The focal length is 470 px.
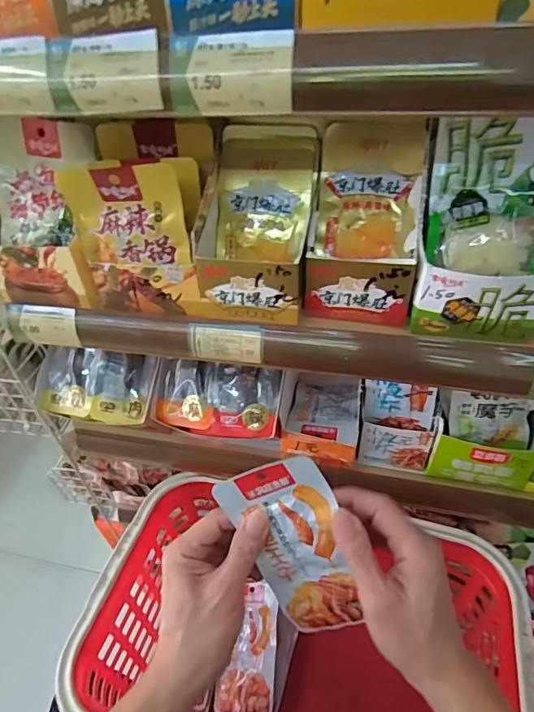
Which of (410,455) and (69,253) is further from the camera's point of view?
(410,455)

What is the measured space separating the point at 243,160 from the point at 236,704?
63.1cm

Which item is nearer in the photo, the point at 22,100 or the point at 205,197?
the point at 22,100

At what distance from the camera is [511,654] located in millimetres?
446

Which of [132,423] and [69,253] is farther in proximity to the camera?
[132,423]

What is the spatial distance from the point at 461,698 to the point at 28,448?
1.53m

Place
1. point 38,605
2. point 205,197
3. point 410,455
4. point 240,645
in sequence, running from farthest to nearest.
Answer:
1. point 38,605
2. point 240,645
3. point 410,455
4. point 205,197

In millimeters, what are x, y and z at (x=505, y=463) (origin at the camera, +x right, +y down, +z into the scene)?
(234, 106, 461)

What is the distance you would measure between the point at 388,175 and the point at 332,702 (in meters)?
0.66

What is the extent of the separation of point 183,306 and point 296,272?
10.8 centimetres

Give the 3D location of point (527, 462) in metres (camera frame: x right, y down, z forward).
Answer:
(0.251, 0.104, 0.457)

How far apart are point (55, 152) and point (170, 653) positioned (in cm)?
40.7

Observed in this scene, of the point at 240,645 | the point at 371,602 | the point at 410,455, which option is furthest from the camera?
the point at 240,645

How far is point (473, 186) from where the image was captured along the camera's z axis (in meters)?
0.34

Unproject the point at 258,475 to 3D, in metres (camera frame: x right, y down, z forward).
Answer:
(-0.007, 0.085, 0.329)

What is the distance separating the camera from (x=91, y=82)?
0.913 ft

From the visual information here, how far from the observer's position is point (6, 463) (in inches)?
58.99

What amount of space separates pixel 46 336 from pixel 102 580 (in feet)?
0.90

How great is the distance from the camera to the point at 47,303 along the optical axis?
0.43 meters

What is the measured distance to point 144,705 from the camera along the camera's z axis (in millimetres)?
294

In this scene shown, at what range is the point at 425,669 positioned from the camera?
0.30m

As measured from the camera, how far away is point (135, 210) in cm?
36.1

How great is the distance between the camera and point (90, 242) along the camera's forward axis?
0.39 m
